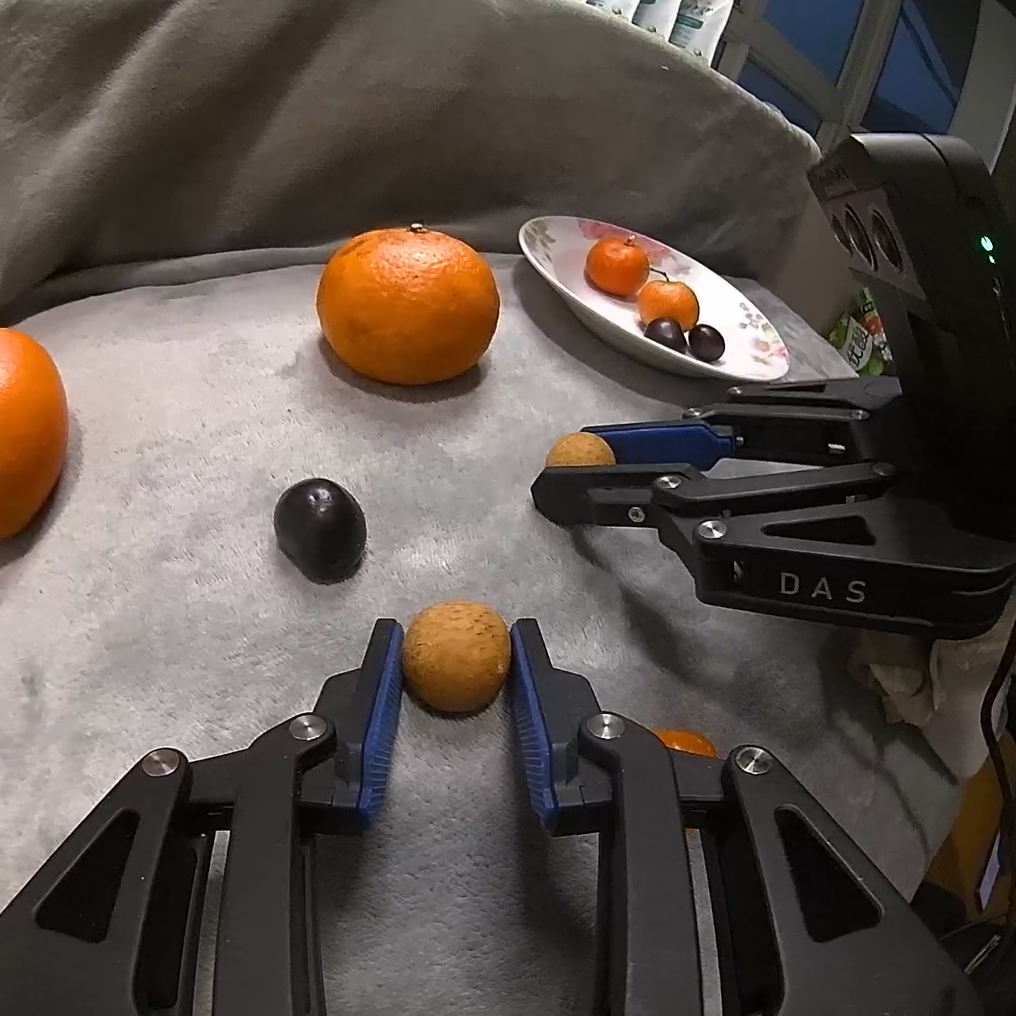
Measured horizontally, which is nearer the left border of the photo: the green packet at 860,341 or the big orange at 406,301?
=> the big orange
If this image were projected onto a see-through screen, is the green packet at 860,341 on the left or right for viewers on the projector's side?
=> right
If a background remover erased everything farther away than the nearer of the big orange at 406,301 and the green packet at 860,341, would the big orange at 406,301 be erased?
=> no
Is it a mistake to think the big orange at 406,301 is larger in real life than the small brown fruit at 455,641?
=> no
